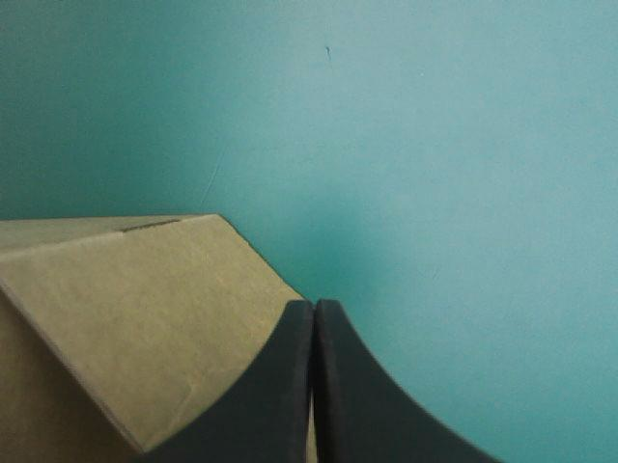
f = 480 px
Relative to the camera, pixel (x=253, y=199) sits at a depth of 27.7 cm.
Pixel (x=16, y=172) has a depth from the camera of 28.4 cm.
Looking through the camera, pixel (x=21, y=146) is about 28.3 cm away.
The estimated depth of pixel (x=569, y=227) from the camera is 26.9 cm.
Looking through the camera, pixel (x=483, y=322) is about 27.0 cm away.
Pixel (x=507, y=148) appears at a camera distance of 27.0 cm.
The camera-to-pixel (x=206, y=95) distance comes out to 27.9 cm.
